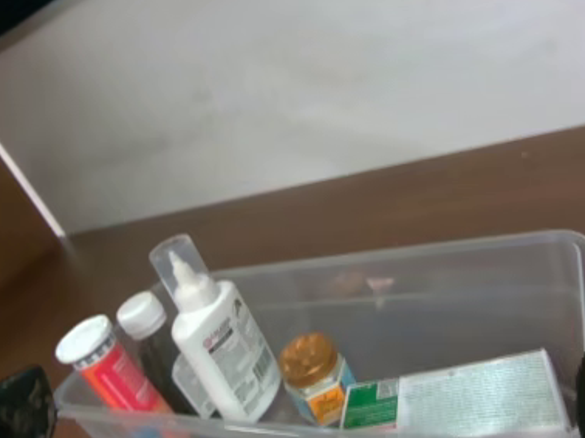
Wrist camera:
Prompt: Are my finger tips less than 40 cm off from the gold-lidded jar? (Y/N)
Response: Y.

